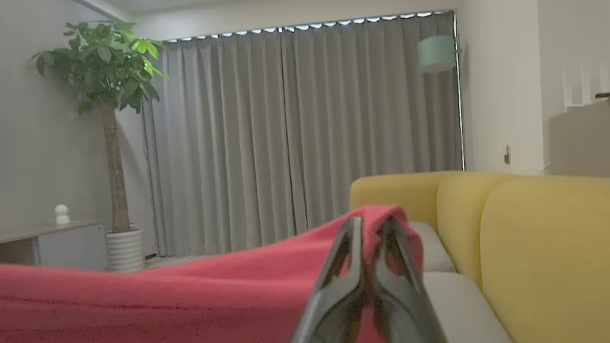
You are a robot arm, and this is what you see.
> How much is the distance from point 162,69 to the leafy plant near 105,73? Roughly is fine. Answer in a sentence.
My estimate is 3 ft.
> How far is point 518,230 located from point 530,162? Roughly is fine. Tell me briefly.
About 3 ft, straight-line.
> What distance separates point 407,6 from the camera? Roughly is fine. Tell me briefly.
Close to 11 ft.
> Are the camera and the leafy plant near 105,73 less than 6 ft apart? Reply YES or NO.
NO.
> Give an estimate of the distance between point 608,341 and point 446,57. Roughly is fine. Tell me briefly.
Around 9 ft, point to point.
> Is distance camera to point 518,230 smaller than 4 ft? Reply YES or NO.
YES.
> Which one is more distant from the lens: point 162,69 or point 608,341? Answer in a sentence.
Point 162,69 is deeper.
